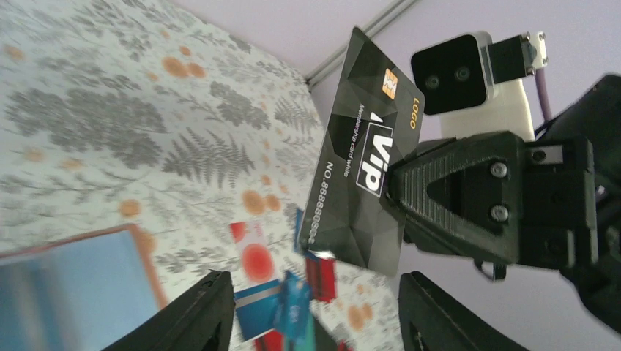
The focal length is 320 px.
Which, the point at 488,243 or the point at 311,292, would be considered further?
the point at 311,292

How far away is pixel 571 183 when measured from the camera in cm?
15.2

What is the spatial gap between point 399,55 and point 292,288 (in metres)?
0.579

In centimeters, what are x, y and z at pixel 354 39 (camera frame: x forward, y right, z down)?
(11.9, 1.6, -5.1)

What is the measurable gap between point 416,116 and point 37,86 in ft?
1.226

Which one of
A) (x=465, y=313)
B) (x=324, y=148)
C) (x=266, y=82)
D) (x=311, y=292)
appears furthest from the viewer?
(x=266, y=82)

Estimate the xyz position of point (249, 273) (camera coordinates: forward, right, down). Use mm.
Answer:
(400, -79, 126)

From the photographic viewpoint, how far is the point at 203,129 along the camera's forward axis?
18.20 inches

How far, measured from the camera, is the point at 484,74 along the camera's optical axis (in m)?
0.175

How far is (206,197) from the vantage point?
1.339 ft

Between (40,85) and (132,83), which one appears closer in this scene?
(40,85)

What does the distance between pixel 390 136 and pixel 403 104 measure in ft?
0.059

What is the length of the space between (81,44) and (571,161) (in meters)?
0.487

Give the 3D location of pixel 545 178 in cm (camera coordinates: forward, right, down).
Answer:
(15.9, 11.9, 0.2)

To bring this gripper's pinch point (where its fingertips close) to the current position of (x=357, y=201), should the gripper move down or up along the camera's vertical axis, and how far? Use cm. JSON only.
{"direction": "up", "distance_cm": 2.5}

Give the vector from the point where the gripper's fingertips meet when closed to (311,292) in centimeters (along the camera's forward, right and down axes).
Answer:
(37.0, -0.2, 13.8)

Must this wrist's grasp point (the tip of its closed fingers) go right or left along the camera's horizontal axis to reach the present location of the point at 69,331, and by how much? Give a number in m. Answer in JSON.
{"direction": "left", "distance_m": 0.186}

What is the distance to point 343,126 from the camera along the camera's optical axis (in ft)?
0.367

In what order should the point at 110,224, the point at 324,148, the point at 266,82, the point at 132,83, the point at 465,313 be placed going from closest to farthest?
the point at 465,313
the point at 324,148
the point at 110,224
the point at 132,83
the point at 266,82

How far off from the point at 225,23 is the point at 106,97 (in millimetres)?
349

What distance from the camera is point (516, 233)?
0.150 metres

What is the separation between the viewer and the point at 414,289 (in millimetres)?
85

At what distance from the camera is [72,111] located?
331mm

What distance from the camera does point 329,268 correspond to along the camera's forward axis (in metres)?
0.523

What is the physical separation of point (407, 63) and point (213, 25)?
42.9 centimetres

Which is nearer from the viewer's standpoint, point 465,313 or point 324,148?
point 465,313

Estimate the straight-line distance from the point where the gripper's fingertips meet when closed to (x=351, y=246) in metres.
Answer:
0.022
